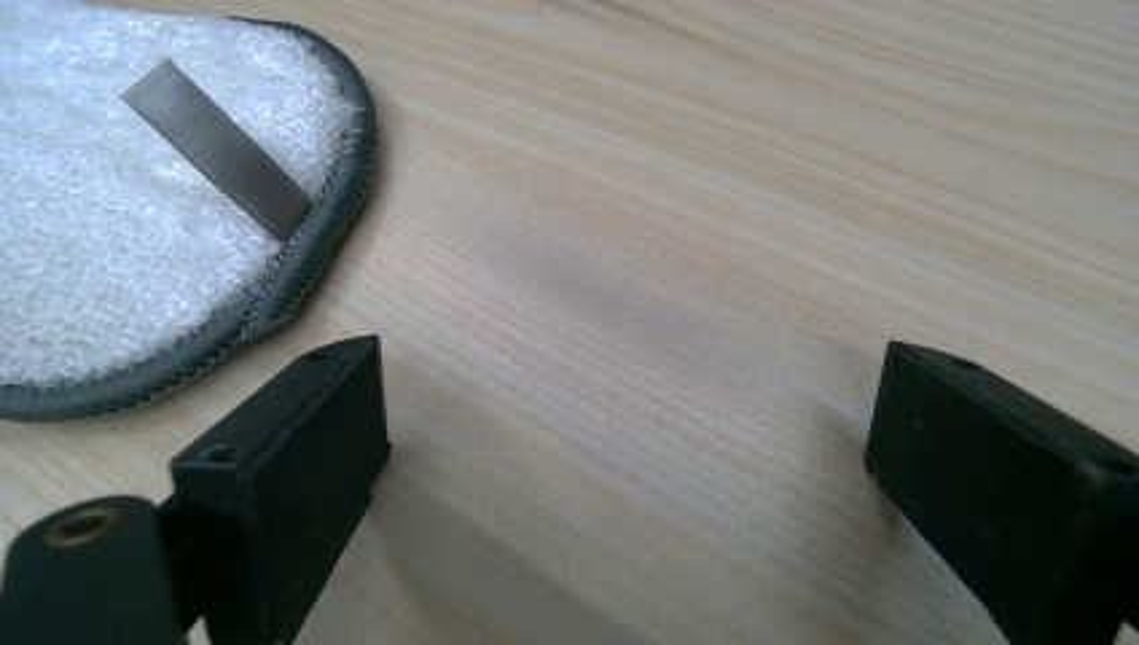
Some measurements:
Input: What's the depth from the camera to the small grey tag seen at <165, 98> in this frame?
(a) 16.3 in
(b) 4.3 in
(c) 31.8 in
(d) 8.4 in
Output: (b) 4.3 in
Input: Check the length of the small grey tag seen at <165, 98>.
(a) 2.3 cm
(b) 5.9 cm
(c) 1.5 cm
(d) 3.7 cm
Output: (d) 3.7 cm
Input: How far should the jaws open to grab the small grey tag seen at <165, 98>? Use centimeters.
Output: 1.0 cm.
